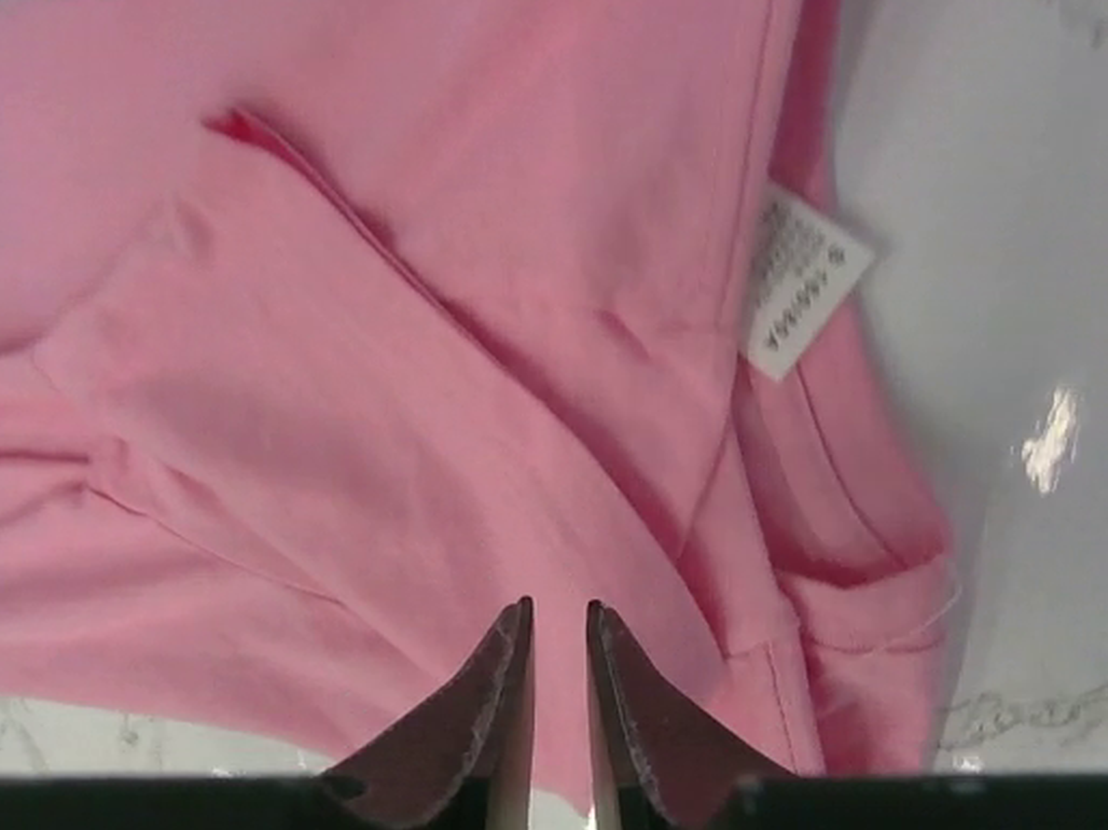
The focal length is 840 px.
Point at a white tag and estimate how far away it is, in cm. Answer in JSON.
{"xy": [809, 298], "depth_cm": 17.0}
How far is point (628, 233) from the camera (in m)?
0.18
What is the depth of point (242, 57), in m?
0.21
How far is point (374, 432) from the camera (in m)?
0.22
